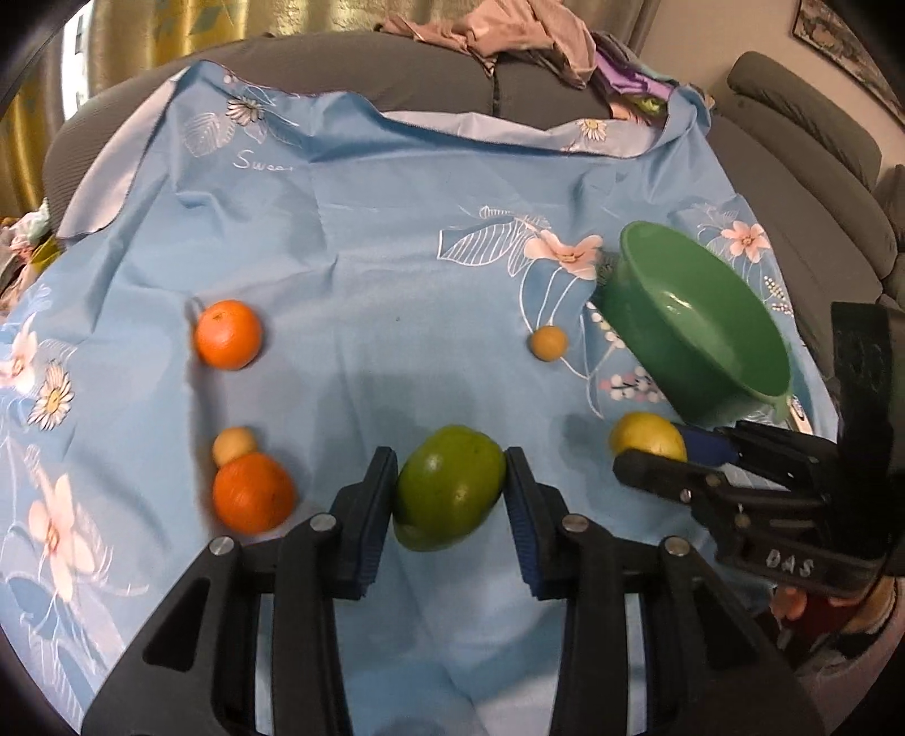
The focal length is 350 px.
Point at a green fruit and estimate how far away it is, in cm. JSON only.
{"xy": [449, 498], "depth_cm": 9.4}
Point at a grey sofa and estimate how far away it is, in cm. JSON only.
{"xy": [430, 73], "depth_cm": 38.7}
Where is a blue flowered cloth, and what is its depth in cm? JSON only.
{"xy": [368, 254], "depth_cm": 24.2}
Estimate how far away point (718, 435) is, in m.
0.141
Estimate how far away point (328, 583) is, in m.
0.062
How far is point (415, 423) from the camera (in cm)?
20.3
